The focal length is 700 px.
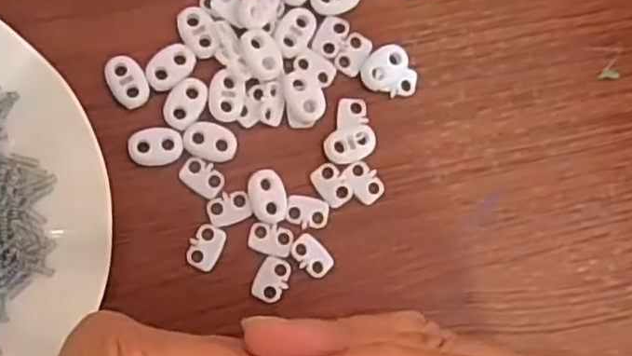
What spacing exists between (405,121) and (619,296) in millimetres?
125

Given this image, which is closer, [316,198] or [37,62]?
[37,62]

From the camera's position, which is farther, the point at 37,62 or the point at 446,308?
the point at 446,308

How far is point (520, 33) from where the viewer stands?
336mm

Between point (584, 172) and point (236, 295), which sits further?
point (584, 172)

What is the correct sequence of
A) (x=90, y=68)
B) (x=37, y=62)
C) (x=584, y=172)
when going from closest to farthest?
(x=37, y=62)
(x=90, y=68)
(x=584, y=172)

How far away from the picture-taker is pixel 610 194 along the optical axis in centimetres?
34.0

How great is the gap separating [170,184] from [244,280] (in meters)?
0.05

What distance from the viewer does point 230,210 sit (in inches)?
11.56

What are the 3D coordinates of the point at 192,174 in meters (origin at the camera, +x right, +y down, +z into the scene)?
(-0.053, -0.001, 0.291)

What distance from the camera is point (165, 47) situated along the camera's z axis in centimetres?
29.2

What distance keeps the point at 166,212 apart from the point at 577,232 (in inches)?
7.34

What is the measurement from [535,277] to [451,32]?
116 mm

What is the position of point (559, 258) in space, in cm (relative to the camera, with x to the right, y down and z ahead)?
(10.8, 3.6, 33.0)

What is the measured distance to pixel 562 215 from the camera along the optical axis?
0.33 meters

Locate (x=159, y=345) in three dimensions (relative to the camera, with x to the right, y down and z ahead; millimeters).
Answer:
(-41, 44, 180)

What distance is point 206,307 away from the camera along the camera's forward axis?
28.7 centimetres

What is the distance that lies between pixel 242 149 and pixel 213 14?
59 millimetres

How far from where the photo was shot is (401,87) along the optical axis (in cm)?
31.5

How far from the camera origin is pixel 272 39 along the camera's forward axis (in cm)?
30.1

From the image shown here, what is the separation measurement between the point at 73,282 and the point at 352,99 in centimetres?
14.1

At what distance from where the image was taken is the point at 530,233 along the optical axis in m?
0.33

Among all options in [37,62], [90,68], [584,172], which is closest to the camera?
[37,62]
